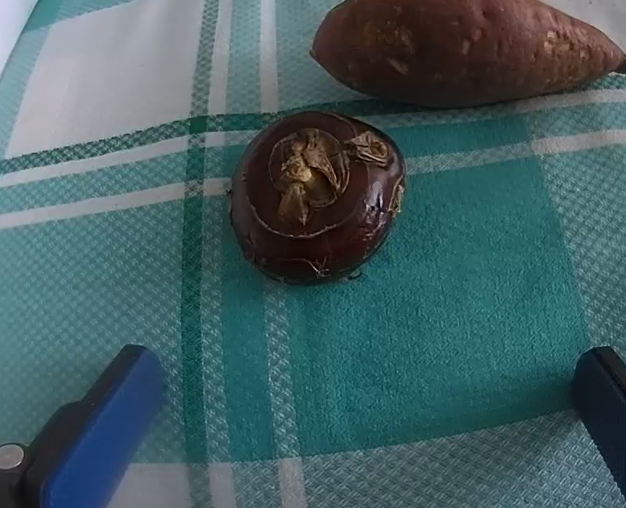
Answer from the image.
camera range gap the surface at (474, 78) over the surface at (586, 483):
2.7 cm
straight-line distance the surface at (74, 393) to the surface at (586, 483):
12.8 cm
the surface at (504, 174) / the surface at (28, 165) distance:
15.5 cm
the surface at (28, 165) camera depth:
15.1 cm
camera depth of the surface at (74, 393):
11.7 cm
